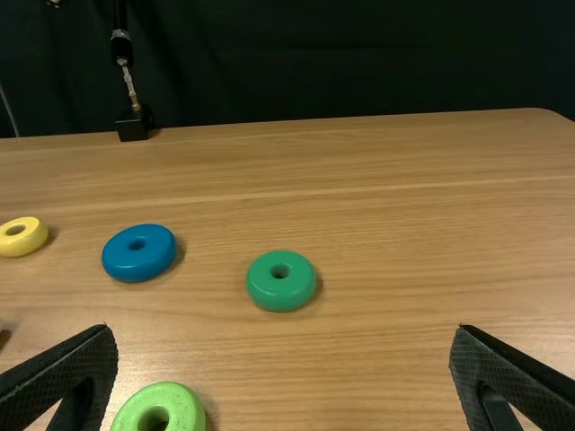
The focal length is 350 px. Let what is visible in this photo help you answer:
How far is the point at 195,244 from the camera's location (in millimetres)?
350

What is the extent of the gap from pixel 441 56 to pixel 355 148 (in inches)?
11.88

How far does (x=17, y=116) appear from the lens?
0.70 metres

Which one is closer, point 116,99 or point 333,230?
point 333,230

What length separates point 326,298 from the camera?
0.29 m

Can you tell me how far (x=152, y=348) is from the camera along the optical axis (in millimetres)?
257

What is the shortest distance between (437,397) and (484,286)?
0.11 metres

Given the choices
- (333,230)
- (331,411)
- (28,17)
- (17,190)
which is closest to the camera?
(331,411)

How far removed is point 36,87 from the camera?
26.40 inches

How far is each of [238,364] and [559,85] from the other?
773 millimetres

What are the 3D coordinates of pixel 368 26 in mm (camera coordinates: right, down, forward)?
(154, -339, 614)

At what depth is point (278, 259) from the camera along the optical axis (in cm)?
29.7

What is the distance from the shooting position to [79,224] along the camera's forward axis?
1.280 ft

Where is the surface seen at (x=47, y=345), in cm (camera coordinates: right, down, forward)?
(-18.0, 9.8, 26.4)

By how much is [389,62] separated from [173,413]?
0.65m

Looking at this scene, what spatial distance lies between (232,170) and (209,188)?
1.95 inches

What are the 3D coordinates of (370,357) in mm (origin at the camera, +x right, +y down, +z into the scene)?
(62, 99, 243)

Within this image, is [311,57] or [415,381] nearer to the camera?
[415,381]

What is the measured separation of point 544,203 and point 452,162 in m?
0.12

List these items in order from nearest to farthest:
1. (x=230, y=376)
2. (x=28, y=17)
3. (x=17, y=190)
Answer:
(x=230, y=376)
(x=17, y=190)
(x=28, y=17)

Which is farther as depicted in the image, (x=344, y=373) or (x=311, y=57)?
(x=311, y=57)

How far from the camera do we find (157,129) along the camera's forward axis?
600mm

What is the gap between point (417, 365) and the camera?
0.24m
